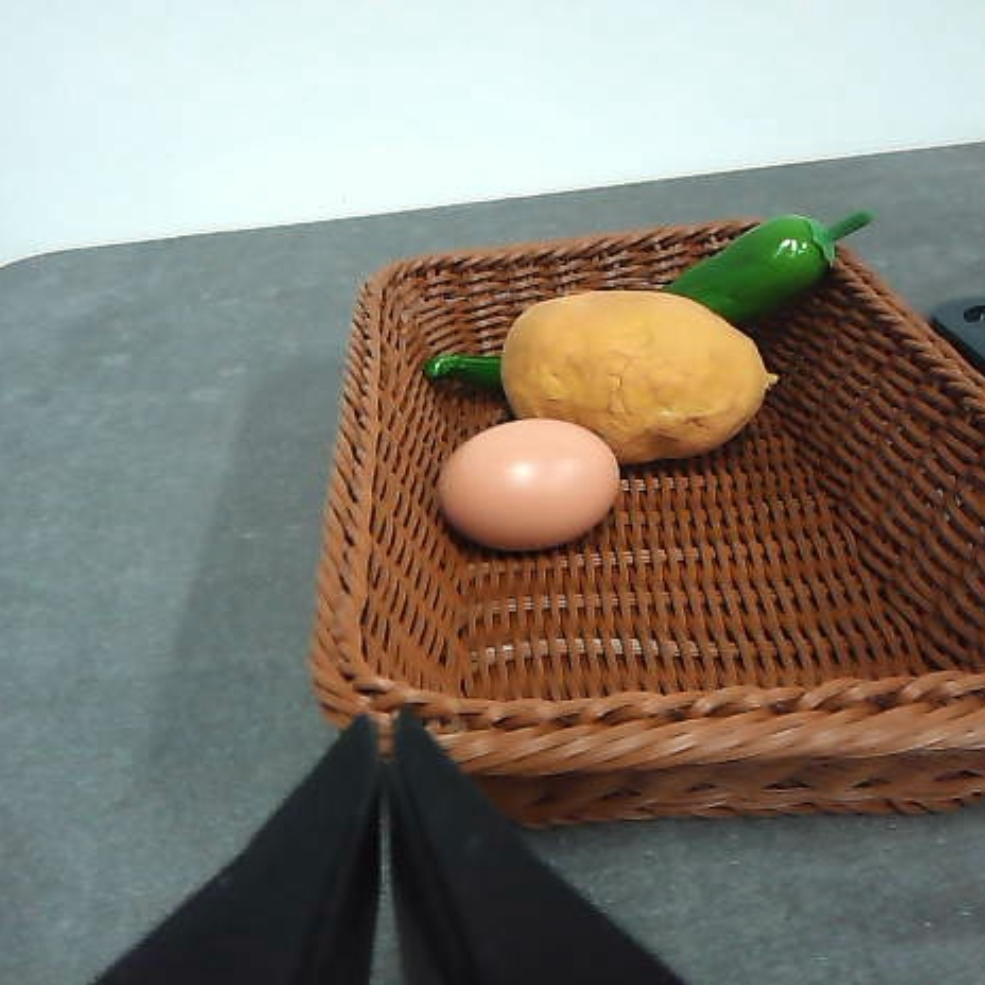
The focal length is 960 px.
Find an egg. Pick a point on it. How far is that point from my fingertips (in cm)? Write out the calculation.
Where the fingertips would meet: pixel (393, 742), depth ≈ 12.3 cm
Egg: pixel (529, 480), depth ≈ 30.6 cm
Forward = object depth − fingertip depth = 30.6 − 12.3 = 18.3 cm
Right of the fingertips ≈ 4.5 cm
Down from the fingertips ≈ -3.9 cm
Straight-line distance = √(forward² + right² + down²) = √(18.3² + 4.5² + (-3.9)²) = 19.2 cm
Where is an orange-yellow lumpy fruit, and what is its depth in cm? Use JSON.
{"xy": [635, 376], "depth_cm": 32.6}
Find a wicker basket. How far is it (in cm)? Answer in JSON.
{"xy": [644, 712], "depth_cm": 19.4}
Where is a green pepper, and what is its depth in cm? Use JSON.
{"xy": [750, 268], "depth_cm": 36.9}
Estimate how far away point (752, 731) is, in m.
0.190
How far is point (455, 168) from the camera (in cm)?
69.7
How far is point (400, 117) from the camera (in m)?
0.677
